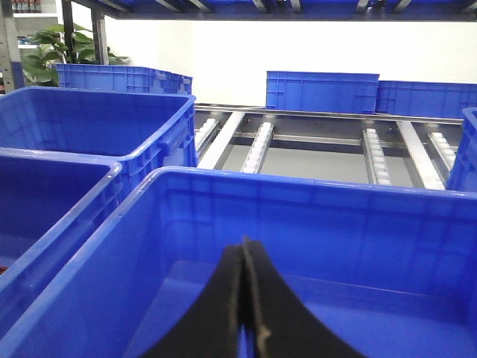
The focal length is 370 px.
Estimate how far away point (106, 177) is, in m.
0.477
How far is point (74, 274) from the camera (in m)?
0.325
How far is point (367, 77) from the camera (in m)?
1.389
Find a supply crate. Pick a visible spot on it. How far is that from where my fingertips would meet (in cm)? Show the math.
Where the fingertips would meet: pixel (245, 271), depth ≈ 11.7 cm
Supply crate: pixel (292, 91), depth ≈ 146.8 cm
Ahead = object depth - fingertip depth = 146.8 - 11.7 = 135.1 cm
Right of the fingertips ≈ 22.1 cm
Down from the fingertips ≈ -34.8 cm
Straight-line distance = sqrt(ahead^2 + right^2 + down^2) = sqrt(135.1^2 + 22.1^2 + (-34.8)^2) = 141.2 cm
